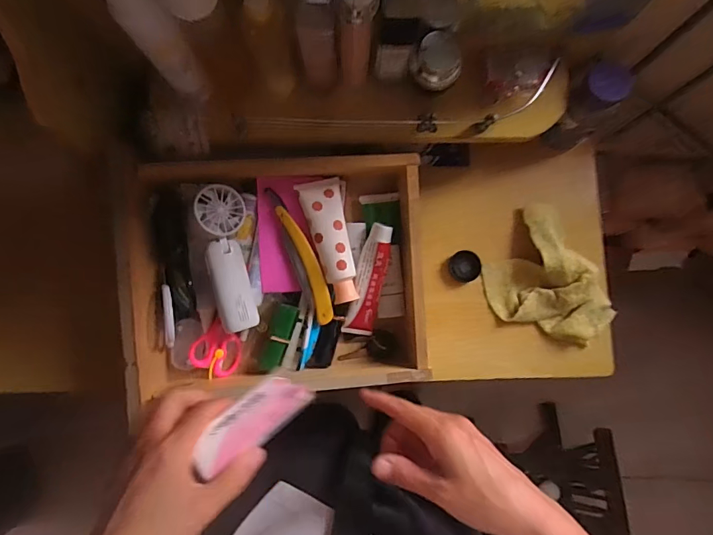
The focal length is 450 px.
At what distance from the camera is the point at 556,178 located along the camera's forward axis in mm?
589

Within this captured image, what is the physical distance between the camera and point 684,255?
1.027m

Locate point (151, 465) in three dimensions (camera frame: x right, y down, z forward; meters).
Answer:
(-0.132, 0.128, 0.287)

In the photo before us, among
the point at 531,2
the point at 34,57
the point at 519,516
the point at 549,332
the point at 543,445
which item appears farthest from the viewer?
the point at 543,445

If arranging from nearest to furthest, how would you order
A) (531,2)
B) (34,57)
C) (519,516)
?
(519,516) < (34,57) < (531,2)

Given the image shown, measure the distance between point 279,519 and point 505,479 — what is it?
199 mm

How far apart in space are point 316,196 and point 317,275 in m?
0.090

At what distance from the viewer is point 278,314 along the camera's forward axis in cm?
51.2

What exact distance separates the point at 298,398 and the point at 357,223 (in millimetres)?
234

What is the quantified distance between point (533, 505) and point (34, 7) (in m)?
0.532

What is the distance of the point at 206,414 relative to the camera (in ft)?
1.077

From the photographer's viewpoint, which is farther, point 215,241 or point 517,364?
point 517,364

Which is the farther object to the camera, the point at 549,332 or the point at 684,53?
the point at 684,53

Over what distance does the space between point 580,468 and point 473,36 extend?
0.878 metres

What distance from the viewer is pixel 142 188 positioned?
1.514 ft

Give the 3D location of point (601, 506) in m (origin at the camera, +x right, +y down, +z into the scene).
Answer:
(0.496, 0.484, 0.901)

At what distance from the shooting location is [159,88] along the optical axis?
467 millimetres

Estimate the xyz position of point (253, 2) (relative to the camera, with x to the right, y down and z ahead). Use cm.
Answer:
(-8.3, -21.4, 36.1)

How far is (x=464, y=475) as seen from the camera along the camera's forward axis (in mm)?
301

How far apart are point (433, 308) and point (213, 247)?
275 mm

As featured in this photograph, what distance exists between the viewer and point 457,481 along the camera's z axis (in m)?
0.303

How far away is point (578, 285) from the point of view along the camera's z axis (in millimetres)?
534

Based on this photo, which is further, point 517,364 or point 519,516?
point 517,364
